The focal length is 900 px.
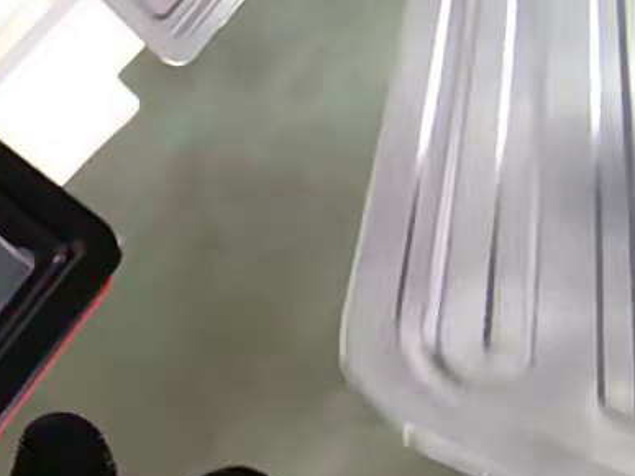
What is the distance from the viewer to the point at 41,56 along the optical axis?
77.6cm

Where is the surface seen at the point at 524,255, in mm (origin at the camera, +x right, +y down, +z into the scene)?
(48, 4, 238)

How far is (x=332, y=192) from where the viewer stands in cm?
89.8

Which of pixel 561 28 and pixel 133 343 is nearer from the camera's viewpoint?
pixel 561 28

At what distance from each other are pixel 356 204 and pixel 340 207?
18 millimetres

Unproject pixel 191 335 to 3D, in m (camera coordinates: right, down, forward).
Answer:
(-0.109, 0.084, 0.769)

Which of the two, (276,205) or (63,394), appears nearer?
(63,394)

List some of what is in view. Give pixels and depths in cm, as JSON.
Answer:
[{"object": "tray", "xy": [622, 161], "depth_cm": 27.2}]

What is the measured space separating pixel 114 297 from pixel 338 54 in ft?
1.204

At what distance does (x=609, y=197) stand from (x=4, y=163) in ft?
0.543

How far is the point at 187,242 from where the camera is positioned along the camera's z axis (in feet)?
2.660

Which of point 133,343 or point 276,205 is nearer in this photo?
point 133,343

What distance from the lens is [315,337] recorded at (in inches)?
32.13

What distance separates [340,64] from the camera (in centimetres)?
95.4

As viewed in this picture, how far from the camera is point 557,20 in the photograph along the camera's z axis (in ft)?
0.982

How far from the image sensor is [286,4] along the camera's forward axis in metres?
0.941

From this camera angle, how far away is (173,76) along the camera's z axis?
0.858 metres

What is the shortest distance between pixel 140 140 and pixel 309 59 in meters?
0.212
